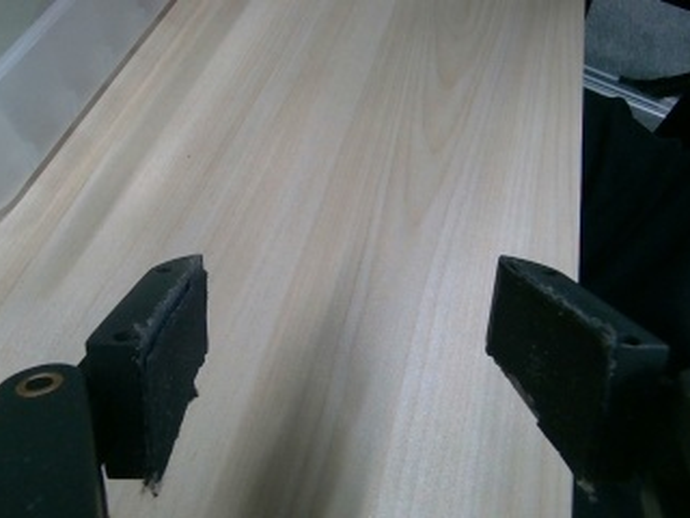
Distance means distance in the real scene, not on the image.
the spot at (279,475)–the spot at (236,180) distance - 4.2 in
the spot at (29,406) to the spot at (227,165) dist - 5.3 in
the spot at (227,165) camera depth - 7.1 in
closer one (the spot at (279,475), the spot at (7,22)) - the spot at (279,475)
sensor-to-spot at (443,370) distance - 6.4 in
the spot at (313,424) distance from viewpoint - 5.7 in
the spot at (29,406) z-depth - 2.3 in
